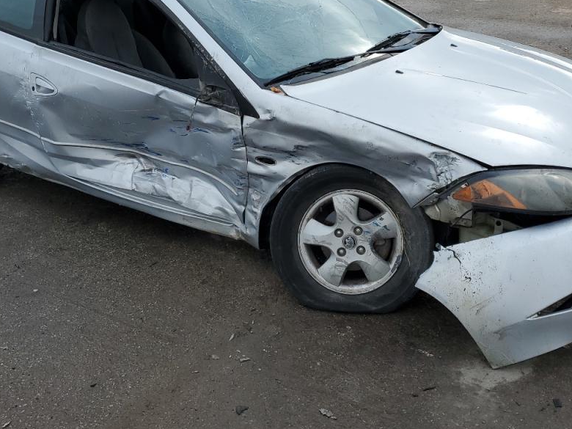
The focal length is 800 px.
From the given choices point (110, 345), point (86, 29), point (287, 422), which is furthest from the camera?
point (86, 29)

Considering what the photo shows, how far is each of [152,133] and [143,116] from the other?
0.09 m

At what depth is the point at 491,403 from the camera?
2954mm

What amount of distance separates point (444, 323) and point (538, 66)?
1.39 meters

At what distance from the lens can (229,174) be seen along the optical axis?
3.62 metres

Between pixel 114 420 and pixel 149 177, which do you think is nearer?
pixel 114 420

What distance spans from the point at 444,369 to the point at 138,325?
4.42 feet

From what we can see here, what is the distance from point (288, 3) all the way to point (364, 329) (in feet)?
5.78

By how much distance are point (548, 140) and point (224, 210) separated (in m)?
1.47

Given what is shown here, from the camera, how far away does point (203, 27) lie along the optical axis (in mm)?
3694

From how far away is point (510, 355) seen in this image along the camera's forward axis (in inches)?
119

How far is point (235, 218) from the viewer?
12.1 feet

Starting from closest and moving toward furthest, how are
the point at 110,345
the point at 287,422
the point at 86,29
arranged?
1. the point at 287,422
2. the point at 110,345
3. the point at 86,29

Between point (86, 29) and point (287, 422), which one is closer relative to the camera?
point (287, 422)

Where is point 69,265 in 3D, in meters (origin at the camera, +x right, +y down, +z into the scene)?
(-1.12, 0.26, 4.14)

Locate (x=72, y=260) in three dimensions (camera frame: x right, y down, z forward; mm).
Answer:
(-1113, 240, 4195)

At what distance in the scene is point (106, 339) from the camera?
11.4 ft

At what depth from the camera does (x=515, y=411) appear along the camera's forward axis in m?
2.91

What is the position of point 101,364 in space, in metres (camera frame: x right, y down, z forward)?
(-0.76, 0.62, 3.32)

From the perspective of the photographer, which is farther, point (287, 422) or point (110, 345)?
point (110, 345)

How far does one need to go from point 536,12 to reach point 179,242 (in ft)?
25.2

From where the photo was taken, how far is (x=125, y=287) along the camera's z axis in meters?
3.90

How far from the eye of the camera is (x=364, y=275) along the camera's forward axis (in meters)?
3.49
